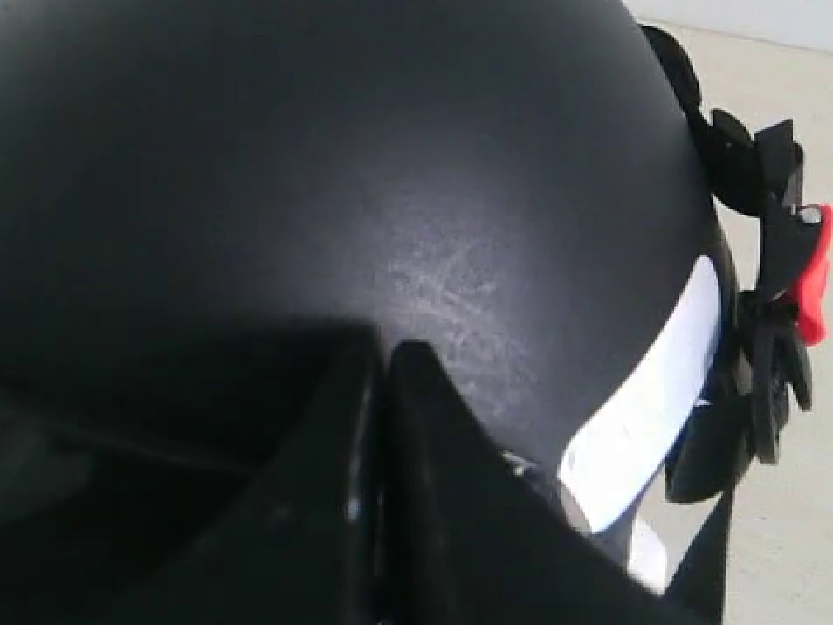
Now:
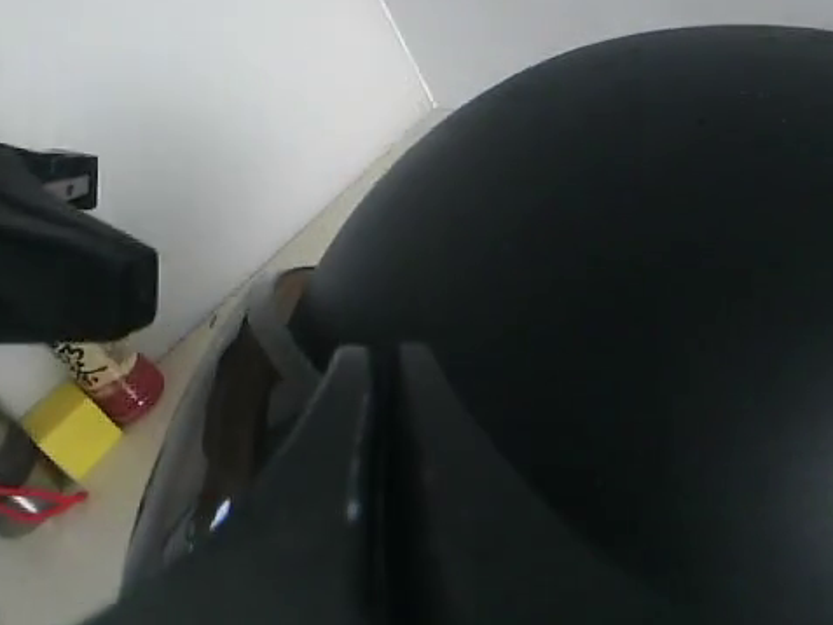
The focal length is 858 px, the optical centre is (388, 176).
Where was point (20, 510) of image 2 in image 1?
out of view
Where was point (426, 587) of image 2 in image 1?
on the gripper
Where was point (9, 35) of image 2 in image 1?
out of view
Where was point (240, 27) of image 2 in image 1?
out of view
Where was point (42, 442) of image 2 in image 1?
out of view
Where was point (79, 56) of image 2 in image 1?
out of view
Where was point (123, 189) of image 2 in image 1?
out of view
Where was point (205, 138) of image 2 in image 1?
out of view
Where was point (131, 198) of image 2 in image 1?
out of view
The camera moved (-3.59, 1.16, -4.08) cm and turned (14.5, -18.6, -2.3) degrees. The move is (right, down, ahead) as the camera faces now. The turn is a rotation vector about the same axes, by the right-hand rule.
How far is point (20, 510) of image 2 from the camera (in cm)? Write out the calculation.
Match in image 1: out of view, so can't triangulate
Depth by eye ≈ 73.8 cm
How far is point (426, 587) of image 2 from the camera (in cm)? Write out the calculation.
Match in image 1: it moves with the camera, so can't triangulate
Depth by eye ≈ 6.7 cm
